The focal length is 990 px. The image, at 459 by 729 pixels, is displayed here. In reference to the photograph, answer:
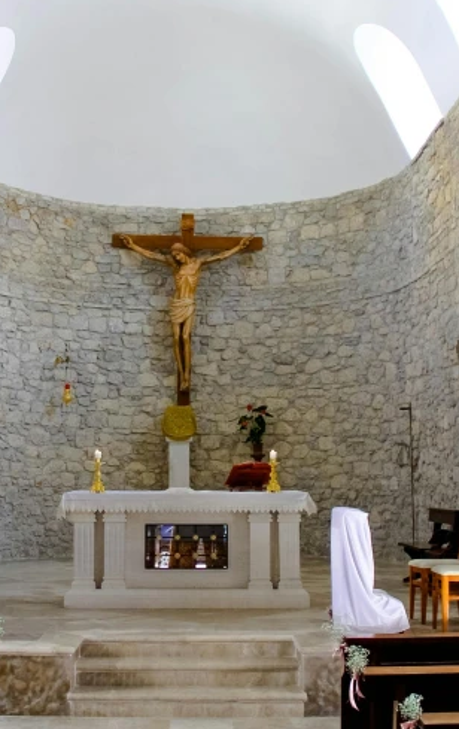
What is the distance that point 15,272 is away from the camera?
1262cm

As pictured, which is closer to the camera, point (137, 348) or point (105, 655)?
point (105, 655)

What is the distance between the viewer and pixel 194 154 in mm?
13489

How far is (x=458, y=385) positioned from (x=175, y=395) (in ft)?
14.5

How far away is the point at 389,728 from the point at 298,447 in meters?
8.37

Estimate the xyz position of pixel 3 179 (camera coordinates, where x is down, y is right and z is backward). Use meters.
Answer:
(-2.39, -2.92, -12.63)

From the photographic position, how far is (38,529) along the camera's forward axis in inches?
494

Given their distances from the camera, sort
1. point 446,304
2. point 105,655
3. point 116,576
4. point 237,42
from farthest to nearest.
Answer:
point 237,42 > point 446,304 > point 116,576 > point 105,655

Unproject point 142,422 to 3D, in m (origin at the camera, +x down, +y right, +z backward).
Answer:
(0.79, -1.18, -13.32)

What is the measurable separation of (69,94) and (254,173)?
8.85 ft

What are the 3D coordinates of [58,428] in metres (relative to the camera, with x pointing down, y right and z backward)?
(0.84, -2.24, -12.86)

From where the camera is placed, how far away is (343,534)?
701 centimetres

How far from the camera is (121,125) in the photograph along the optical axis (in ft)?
43.4

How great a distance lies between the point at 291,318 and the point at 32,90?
451 cm

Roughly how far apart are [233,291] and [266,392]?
4.83 feet

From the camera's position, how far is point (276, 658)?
269 inches

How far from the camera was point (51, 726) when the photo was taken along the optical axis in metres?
6.00

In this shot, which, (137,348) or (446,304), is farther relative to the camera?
(137,348)

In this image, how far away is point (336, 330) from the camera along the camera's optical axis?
1308 cm

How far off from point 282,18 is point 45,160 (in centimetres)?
356

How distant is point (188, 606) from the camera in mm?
8529

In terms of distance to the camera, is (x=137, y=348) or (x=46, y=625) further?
(x=137, y=348)

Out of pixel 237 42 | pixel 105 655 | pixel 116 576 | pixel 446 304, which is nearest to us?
pixel 105 655
